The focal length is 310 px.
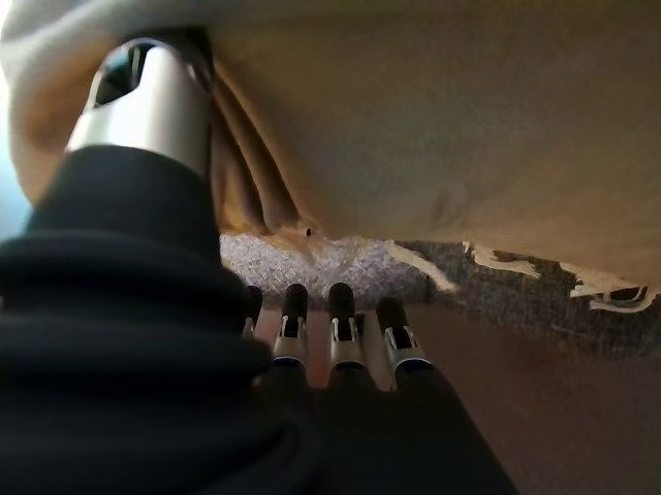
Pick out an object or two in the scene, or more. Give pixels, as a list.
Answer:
- cushion (412, 124)

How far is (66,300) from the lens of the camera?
0.049 meters
